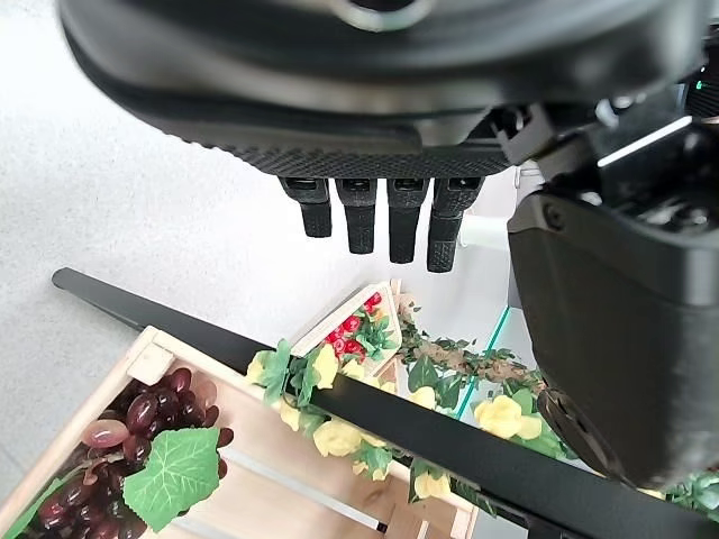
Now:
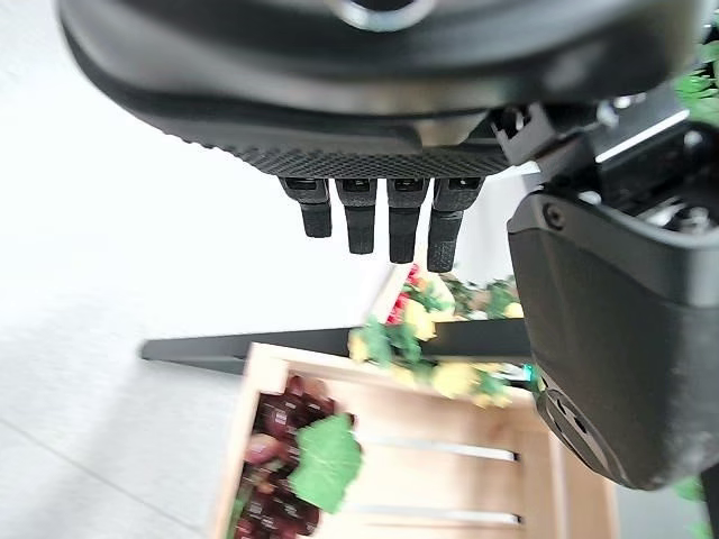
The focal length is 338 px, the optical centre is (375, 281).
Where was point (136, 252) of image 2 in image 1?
[96, 174]
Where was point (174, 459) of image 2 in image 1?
[41, 399]
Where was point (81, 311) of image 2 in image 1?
[8, 211]
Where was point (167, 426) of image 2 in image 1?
[49, 361]
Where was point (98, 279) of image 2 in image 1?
[42, 185]
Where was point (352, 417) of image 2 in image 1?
[229, 432]
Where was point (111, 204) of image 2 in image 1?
[91, 118]
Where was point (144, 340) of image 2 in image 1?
[63, 265]
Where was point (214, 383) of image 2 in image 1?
[119, 336]
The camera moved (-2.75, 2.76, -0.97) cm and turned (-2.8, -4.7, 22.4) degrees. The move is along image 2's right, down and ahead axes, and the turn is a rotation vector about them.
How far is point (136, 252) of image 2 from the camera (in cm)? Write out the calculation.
In image 1: (96, 174)
Lens distortion: small
Corrected for the turn = (96, 174) rotated by (2.8, 4.7, -22.4) degrees = (116, 267)
Parallax in x = 116 - 136 = -20 px
Pixels from centre = 116 - 375 = -259 px
Depth = (focal length * move right - pixels from centre * move ahead) / parallax = (338 * (-2.75) - (-259) * (-0.97)) / (-20) = (-929.5 - 251.23) / (-20) = -1180.73 / (-20) = 59.0 cm
